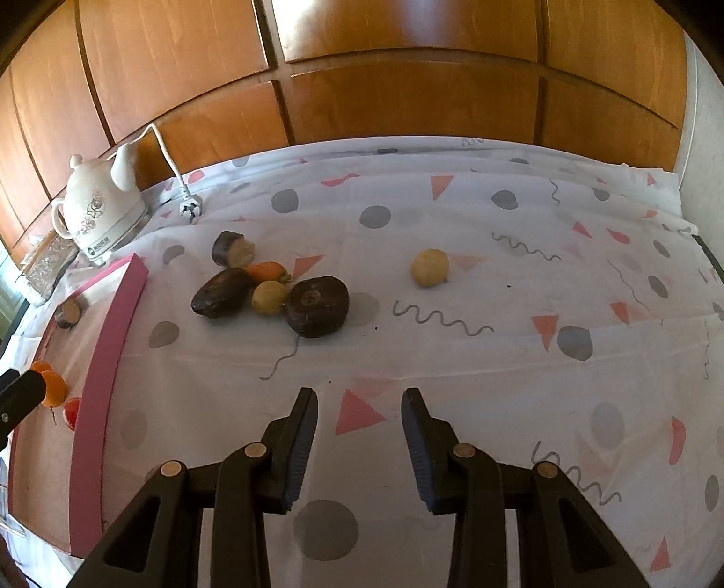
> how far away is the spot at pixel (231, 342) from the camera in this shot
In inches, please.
7 inches
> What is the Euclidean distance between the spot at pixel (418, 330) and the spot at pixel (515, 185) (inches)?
8 inches
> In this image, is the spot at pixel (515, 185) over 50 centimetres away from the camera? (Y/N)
N
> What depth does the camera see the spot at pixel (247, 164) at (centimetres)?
38 centimetres
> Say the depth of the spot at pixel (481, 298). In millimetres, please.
189 millimetres
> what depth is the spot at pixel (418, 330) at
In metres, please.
0.18 metres
